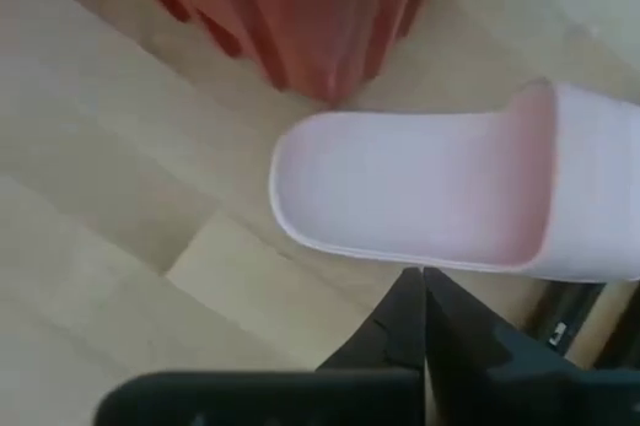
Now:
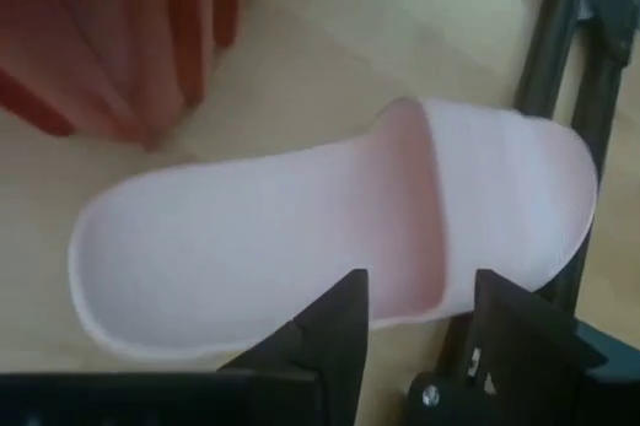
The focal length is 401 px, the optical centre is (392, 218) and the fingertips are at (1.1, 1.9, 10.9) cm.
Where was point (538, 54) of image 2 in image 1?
out of view
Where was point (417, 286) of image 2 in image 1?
[512, 248]
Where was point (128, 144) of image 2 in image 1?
[321, 102]
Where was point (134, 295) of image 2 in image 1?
[307, 198]
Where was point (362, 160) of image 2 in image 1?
[495, 134]
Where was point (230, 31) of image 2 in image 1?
[409, 25]
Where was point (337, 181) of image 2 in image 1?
[470, 148]
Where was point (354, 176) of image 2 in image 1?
[485, 146]
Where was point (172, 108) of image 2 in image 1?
[356, 79]
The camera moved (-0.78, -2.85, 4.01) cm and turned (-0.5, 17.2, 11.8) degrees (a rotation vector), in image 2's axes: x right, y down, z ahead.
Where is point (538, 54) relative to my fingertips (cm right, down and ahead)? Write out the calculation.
In image 1: out of view, so can't triangulate
Depth ≈ 27.2 cm
Right of the camera = (x − centre x) × depth / focal length = (538 − 392) × 27.2 / 401 = 9.9 cm
Down from the camera = (y − centre y) × depth / focal length = (54 − 218) × 27.2 / 401 = -11.1 cm
From the fingertips = (right, down, depth) − fingertips = (9.9, -11.1, 27.2) − (1.1, 1.9, 10.9) = (8.8, -13.0, 16.3) cm
Between the fingers? no
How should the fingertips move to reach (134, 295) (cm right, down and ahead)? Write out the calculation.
In image 1: (307, 198)
Lens distortion: small
Corrected for the turn = (307, 198) rotated by (0.5, -17.2, -11.8) degrees = (166, 225)
Parallax in y = 225 − 295 = -70 px
Pixels from centre = 225 − 218 = 7 px
Depth = (focal length × move down − pixels from centre × move ahead) / parallax = (401 × (-2.85) − 7 × 4.01) / (-70) = (-1142.85 − 28.07) / (-70) = -1170.92 / (-70) = 16.7 cm
Right of the camera ≈ -10.9 cm
Down from the camera ≈ 3.3 cm
From the fingertips = (right, down, depth) − fingertips = (-10.9, 3.3, 16.7) − (1.1, 1.9, 10.9) = (-12.0, 1.4, 5.8) cm
Between the fingers? no
